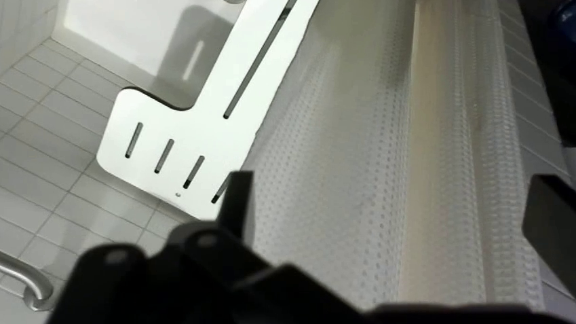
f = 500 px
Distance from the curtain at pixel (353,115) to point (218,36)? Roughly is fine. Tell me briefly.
Looks like 128 cm.
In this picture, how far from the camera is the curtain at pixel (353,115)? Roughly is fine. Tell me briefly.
Looks like 50 cm.
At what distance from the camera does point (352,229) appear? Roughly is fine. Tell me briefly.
It's roughly 40 cm from the lens.
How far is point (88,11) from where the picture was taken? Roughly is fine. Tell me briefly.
Approximately 169 cm.
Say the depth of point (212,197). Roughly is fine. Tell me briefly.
Depth: 146 cm.
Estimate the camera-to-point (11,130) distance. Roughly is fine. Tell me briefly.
143 cm, roughly.
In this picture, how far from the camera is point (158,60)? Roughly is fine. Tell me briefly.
Depth: 179 cm.
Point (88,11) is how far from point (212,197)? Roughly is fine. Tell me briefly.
Around 80 cm, point to point.
